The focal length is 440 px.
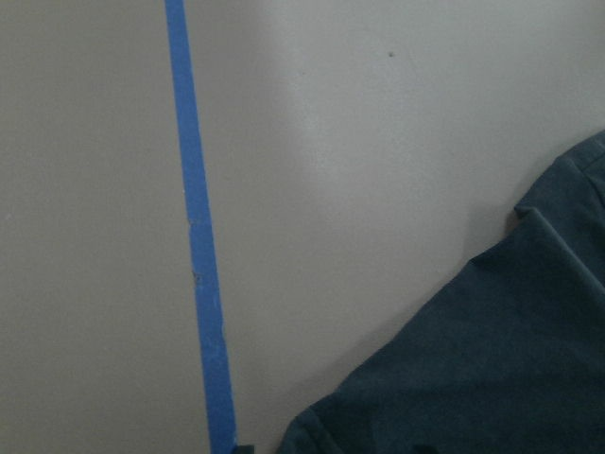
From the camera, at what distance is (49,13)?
0.221 meters

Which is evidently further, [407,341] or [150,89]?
[150,89]

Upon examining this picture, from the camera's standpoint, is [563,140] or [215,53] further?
[563,140]

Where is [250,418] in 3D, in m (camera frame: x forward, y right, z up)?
(0.166, -0.020, -0.071)

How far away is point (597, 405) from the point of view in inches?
7.51

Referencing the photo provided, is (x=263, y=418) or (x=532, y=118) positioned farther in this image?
(x=532, y=118)

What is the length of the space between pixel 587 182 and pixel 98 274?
251 millimetres

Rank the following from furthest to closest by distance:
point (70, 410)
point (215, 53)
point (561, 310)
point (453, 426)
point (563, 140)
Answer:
point (563, 140)
point (215, 53)
point (561, 310)
point (453, 426)
point (70, 410)

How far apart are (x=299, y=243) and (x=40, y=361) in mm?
110

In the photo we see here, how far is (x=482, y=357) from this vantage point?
19.3 centimetres

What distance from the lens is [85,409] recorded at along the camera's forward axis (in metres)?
0.156

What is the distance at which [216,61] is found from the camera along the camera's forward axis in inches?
9.07

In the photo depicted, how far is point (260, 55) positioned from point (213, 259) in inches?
4.69

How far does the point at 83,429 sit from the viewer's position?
6.05 inches

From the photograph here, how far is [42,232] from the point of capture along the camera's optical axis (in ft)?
0.584

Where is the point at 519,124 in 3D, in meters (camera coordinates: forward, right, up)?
(0.257, 0.127, 0.062)

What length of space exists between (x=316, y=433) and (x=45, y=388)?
0.324 feet

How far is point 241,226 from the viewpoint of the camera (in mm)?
196

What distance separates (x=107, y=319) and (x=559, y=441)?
0.626ft

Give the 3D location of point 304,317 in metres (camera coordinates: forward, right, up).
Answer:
(0.185, 0.001, -0.037)

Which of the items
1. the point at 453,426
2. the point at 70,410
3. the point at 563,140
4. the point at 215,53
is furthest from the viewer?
the point at 563,140

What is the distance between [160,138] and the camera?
205 millimetres

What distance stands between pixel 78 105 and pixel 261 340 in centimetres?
13.7
